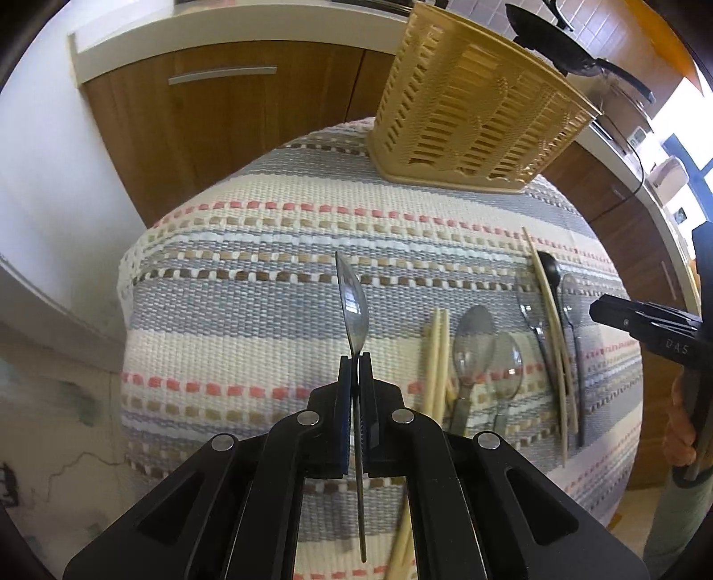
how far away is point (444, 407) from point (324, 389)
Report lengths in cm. 9.6 cm
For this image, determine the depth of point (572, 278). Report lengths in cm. 23.5 cm
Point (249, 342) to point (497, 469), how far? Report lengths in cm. 13.6 cm
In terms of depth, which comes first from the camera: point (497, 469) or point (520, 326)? point (497, 469)
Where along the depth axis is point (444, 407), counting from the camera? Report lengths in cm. 15.6 cm
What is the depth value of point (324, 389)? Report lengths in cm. 9.7 cm
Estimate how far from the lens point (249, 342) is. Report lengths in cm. 14.7 cm
